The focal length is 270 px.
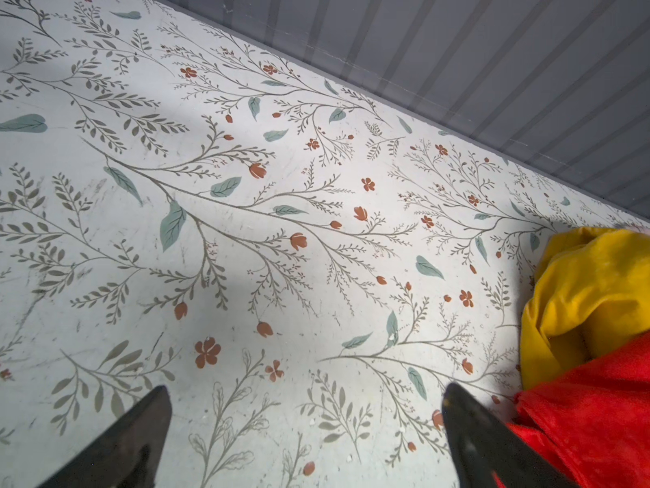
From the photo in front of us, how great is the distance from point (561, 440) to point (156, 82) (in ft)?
1.40

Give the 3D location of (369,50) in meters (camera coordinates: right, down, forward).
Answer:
(0.057, -0.240, 0.369)

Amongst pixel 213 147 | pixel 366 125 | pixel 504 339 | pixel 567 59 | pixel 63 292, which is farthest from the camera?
pixel 567 59

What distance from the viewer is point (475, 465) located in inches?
3.21

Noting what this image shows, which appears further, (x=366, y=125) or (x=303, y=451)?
(x=366, y=125)

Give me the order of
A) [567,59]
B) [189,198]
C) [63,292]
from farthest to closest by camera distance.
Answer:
1. [567,59]
2. [189,198]
3. [63,292]

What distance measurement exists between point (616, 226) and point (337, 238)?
1.573 ft

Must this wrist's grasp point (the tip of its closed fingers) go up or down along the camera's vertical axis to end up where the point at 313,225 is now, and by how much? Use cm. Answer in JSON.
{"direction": "up", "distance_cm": 6.6}

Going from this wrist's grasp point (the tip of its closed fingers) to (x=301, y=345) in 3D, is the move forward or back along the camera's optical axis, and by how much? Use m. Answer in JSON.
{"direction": "forward", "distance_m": 0.101}

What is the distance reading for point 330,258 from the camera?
23.6cm

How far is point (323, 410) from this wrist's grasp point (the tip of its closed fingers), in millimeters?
103

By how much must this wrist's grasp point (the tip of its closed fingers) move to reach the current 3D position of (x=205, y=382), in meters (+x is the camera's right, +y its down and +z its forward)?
(-0.066, 0.029, 0.070)

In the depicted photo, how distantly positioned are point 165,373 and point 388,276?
18.3 cm

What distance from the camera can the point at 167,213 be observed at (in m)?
0.20

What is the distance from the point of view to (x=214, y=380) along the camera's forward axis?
0.17 meters

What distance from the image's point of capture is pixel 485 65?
373mm

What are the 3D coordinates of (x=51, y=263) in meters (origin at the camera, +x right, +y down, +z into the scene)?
(-0.170, 0.011, 0.158)

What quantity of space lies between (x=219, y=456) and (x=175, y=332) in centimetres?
7.1

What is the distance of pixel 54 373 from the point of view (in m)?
0.14

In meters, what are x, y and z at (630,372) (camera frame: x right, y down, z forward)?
(0.221, 0.088, 0.216)

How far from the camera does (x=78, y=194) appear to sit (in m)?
0.18

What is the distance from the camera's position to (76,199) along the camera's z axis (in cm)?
17.9

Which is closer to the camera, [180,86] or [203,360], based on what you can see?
[203,360]

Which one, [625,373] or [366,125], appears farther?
[366,125]

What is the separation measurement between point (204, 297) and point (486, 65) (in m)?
0.43

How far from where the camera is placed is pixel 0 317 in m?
0.14

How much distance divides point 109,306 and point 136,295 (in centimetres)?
1.5
